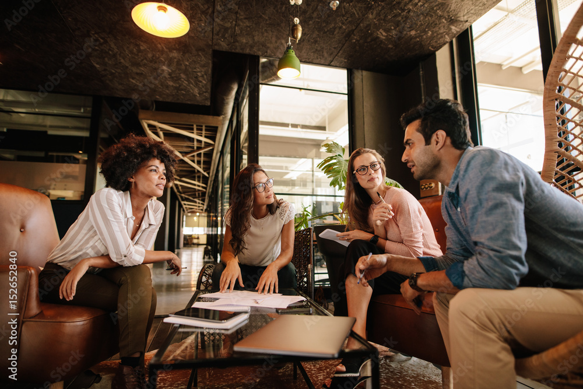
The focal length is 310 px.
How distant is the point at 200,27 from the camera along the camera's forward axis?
3148 mm

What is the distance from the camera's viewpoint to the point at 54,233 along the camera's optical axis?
1.92 metres

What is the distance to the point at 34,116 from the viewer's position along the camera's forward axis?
186 inches

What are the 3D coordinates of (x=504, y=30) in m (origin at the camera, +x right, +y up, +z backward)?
(2.02, 1.56, -2.98)

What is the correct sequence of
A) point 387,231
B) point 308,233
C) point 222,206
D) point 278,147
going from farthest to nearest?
point 222,206 → point 278,147 → point 308,233 → point 387,231

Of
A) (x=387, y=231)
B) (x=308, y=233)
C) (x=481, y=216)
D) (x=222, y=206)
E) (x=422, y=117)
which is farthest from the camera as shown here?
(x=222, y=206)

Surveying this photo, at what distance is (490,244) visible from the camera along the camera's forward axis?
2.93ft

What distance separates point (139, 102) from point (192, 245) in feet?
84.4

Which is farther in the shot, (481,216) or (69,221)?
(69,221)

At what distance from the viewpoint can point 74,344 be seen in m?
1.31

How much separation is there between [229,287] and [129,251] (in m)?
0.57

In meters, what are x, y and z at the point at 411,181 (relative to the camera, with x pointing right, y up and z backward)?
(1.46, 0.16, -3.82)

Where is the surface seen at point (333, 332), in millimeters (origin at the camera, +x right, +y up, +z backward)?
(111, -367, -833)

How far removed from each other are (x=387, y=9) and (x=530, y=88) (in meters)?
1.43

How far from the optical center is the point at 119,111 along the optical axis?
20.5 feet

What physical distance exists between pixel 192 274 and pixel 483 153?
21.7 feet

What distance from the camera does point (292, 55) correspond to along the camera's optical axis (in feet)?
9.94

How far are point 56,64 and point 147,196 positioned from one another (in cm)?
320

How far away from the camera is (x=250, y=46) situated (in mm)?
3559

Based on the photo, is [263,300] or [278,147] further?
[278,147]

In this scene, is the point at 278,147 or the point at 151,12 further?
the point at 278,147

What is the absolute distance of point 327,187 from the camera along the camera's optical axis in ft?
13.6

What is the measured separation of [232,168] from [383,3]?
12.7ft
